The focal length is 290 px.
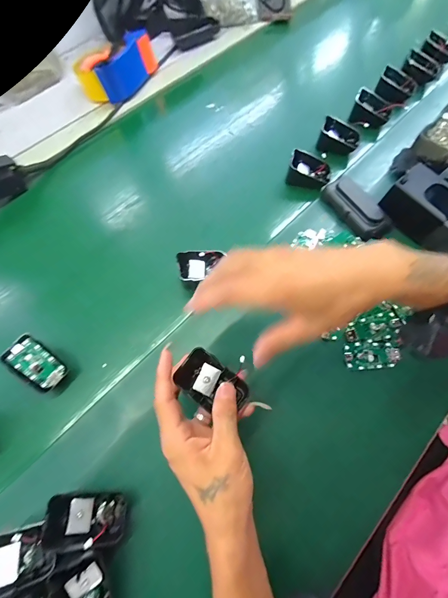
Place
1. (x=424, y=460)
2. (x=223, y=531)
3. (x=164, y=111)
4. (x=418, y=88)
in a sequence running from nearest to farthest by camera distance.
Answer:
(x=223, y=531) → (x=424, y=460) → (x=418, y=88) → (x=164, y=111)

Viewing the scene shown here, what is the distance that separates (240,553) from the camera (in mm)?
217

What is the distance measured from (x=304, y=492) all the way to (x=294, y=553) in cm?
5.1

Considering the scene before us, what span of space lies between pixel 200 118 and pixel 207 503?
0.762 m

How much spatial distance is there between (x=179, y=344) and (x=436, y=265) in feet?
0.885

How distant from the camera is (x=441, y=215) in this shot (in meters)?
0.365

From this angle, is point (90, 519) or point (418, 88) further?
point (418, 88)

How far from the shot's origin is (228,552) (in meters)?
0.217

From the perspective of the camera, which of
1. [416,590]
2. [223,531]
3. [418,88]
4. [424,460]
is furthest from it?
[418,88]

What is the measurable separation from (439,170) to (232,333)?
0.412 metres

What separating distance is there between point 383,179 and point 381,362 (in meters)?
0.305

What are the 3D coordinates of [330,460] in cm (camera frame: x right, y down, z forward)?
(11.7, 17.8, 31.6)

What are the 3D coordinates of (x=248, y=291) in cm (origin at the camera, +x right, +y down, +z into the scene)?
(1.9, -0.6, 22.6)

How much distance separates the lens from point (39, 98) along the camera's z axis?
1.980 ft

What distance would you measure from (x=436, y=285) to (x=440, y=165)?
33.5 centimetres

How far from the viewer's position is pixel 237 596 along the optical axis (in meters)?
0.214

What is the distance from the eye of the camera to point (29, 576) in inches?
10.26

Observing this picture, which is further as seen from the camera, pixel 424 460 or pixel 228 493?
pixel 424 460

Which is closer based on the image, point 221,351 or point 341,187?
point 221,351

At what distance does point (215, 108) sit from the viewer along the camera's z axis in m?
0.558

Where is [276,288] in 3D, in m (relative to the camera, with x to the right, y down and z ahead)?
(0.041, -0.008, 0.224)

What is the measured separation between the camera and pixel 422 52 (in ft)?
1.798

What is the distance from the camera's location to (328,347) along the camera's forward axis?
356 millimetres
